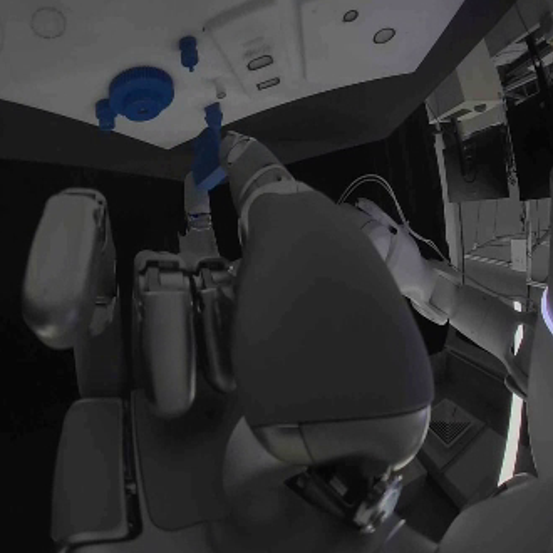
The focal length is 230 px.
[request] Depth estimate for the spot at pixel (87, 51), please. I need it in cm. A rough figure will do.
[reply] 8
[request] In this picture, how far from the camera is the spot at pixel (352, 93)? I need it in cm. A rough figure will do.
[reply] 28
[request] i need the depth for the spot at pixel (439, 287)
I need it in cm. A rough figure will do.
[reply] 44
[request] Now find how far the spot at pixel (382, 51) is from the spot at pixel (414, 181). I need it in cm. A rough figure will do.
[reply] 139
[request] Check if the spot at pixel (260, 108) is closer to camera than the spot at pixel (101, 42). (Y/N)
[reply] N
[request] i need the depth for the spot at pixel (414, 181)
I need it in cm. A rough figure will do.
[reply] 127
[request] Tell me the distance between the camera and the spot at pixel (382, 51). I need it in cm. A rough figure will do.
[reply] 17
